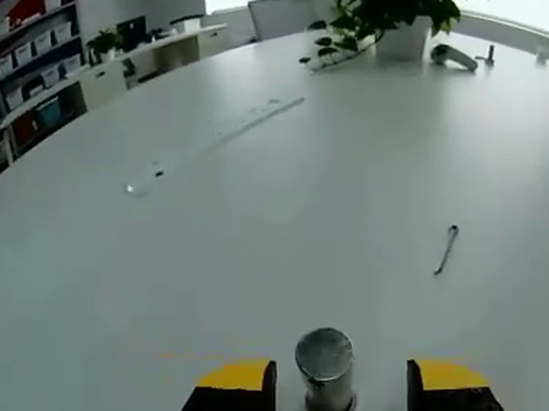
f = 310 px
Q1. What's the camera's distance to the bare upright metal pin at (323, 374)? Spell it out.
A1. Eighty-five millimetres.

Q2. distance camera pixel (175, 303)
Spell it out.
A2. One hundred ninety-four millimetres.

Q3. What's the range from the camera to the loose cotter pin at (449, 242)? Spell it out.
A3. One hundred ninety-five millimetres.

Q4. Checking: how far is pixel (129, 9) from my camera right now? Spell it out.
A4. Four thousand one hundred sixty-two millimetres.

